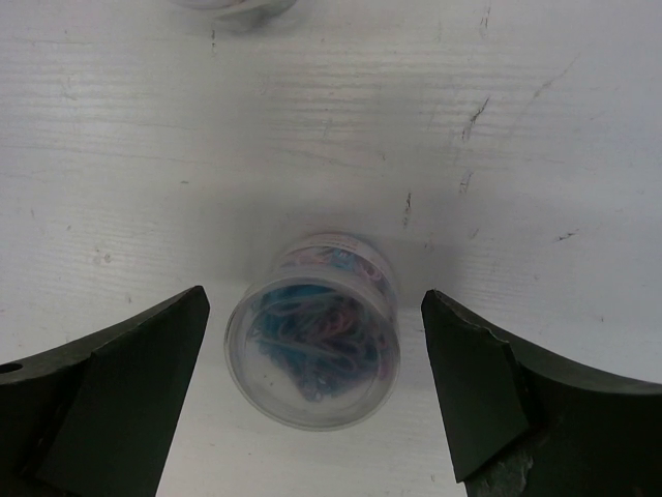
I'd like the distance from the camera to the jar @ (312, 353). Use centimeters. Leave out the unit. 13.8
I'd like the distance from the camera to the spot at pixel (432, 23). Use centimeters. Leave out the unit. 14.8
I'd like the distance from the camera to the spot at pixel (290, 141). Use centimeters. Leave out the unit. 16.8
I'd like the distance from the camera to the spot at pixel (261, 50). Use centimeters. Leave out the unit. 15.9
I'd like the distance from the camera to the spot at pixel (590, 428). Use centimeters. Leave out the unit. 5.6
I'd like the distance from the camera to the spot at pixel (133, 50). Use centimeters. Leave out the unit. 16.5
